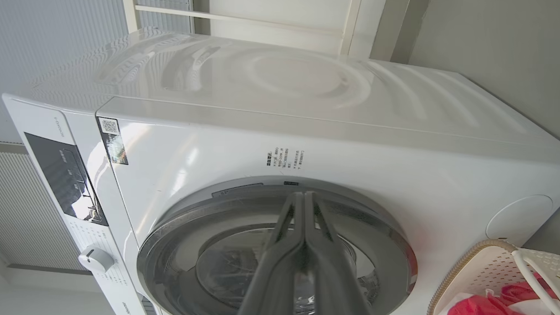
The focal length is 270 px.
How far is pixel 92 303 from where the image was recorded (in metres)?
1.598

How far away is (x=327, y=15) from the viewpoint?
102.1 centimetres

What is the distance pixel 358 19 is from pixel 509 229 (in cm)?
90.2

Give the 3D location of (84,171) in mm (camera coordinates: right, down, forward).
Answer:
(-277, 19, 390)

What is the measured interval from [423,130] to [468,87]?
1.014ft

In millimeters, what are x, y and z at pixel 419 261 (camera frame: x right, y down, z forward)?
(254, 190, 473)

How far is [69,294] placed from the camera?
1637 mm

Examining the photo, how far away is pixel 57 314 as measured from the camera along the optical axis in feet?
5.037

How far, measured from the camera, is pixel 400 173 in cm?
36.4

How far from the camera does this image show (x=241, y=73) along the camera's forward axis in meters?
0.470

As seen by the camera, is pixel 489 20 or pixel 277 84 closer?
pixel 277 84

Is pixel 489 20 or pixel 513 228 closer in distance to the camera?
pixel 513 228

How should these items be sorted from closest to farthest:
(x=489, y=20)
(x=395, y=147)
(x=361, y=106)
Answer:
(x=395, y=147) → (x=361, y=106) → (x=489, y=20)

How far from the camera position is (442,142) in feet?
1.149

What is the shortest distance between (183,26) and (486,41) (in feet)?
3.253

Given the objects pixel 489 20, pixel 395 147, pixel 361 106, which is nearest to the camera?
pixel 395 147

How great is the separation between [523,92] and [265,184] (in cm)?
54.8

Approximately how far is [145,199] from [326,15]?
0.942 m

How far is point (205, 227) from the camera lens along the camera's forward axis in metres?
0.390

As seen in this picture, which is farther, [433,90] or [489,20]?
[489,20]

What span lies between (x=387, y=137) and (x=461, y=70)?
0.509m

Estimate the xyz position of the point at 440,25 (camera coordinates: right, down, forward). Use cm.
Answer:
(48.8, -40.5, 78.1)

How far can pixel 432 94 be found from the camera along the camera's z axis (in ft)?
1.600
